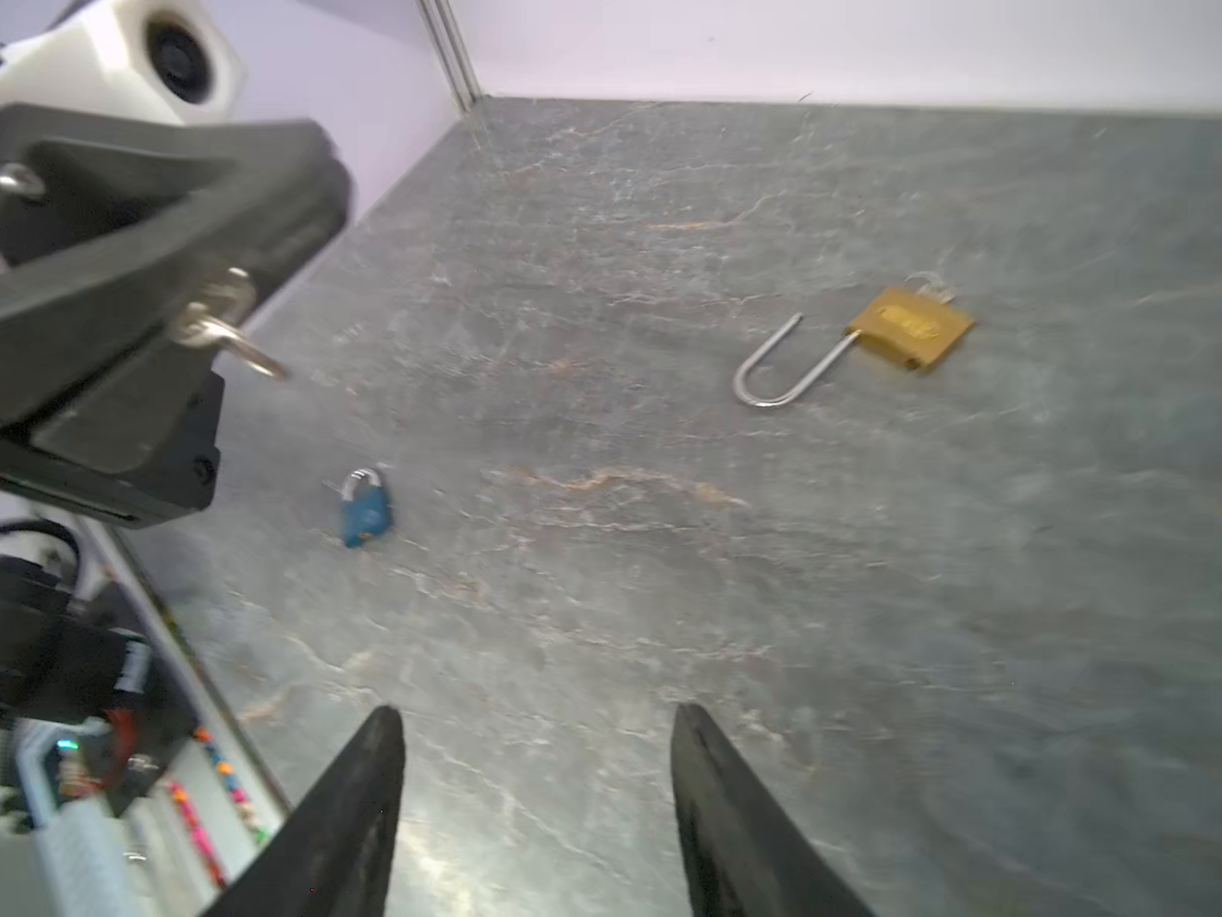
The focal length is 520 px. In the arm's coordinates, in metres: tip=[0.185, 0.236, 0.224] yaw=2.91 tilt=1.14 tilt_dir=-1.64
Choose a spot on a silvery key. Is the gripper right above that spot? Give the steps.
Silvery key: pixel (221, 315)
Spot straight below the gripper: (679, 808)
Offset right in the picture: about -0.044 m
Offset up in the picture: about 0.064 m
Picture right, in the arm's axes = (cos(yaw), sin(yaw)) = (cos(2.91), sin(2.91)) = (-0.973, 0.230)
Picture up, in the arm's axes = (-sin(yaw), cos(yaw)) = (-0.230, -0.973)
Move = offset right * picture right + offset up * picture up = -0.044 * (-0.973, 0.230) + 0.064 * (-0.230, -0.973) = (0.028, -0.072) m
Goal = tip + move = (0.185, 0.236) + (0.028, -0.072) = (0.213, 0.164) m
Distance to move = sqrt(0.028^2 + (-0.072)^2) = 0.077 m
Lined up (within 0.02 m)? 0.077 >= 0.02, so no
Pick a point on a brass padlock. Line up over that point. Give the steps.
Brass padlock: pixel (912, 326)
Spot straight below the gripper: (679, 808)
Offset right in the picture: about 0.193 m
Offset up in the picture: about 0.238 m
Picture right, in the arm's axes = (cos(yaw), sin(yaw)) = (cos(2.91), sin(2.91)) = (-0.973, 0.230)
Picture up, in the arm's axes = (-sin(yaw), cos(yaw)) = (-0.230, -0.973)
Move = offset right * picture right + offset up * picture up = 0.193 * (-0.973, 0.230) + 0.238 * (-0.230, -0.973) = (-0.243, -0.187) m
Goal = tip + move = (0.185, 0.236) + (-0.243, -0.187) = (-0.058, 0.049) m
Distance to move = sqrt((-0.243)^2 + (-0.187)^2) = 0.307 m
Already lined up (within 0.02 m)? 0.307 >= 0.02, so no
